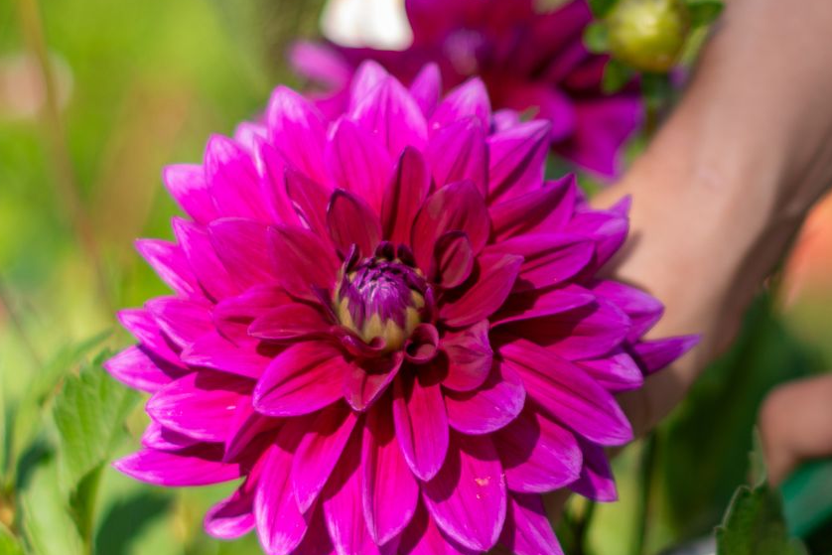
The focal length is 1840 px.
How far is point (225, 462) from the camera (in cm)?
41.3
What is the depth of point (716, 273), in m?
0.513
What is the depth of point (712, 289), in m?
0.513
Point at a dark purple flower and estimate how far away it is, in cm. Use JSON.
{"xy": [501, 62], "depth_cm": 52.4}
